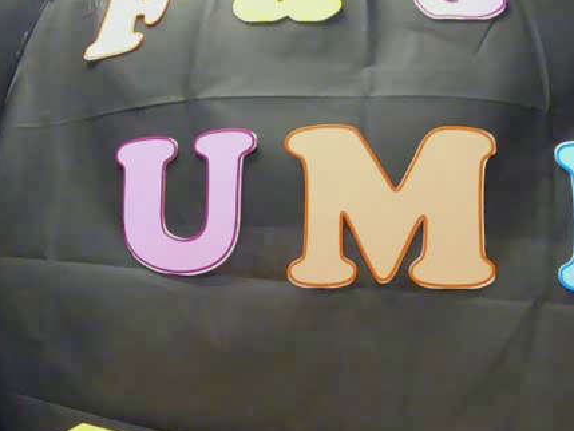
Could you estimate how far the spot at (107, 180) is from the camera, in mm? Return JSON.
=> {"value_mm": 858}
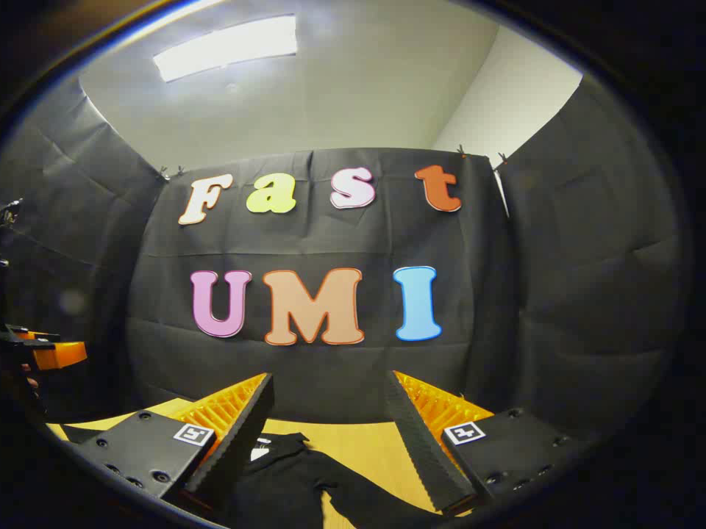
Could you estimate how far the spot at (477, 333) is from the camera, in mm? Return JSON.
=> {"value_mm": 813}
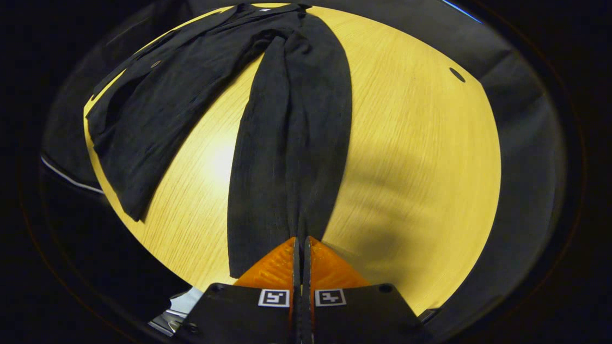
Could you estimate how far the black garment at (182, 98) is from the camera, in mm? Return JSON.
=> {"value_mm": 164}
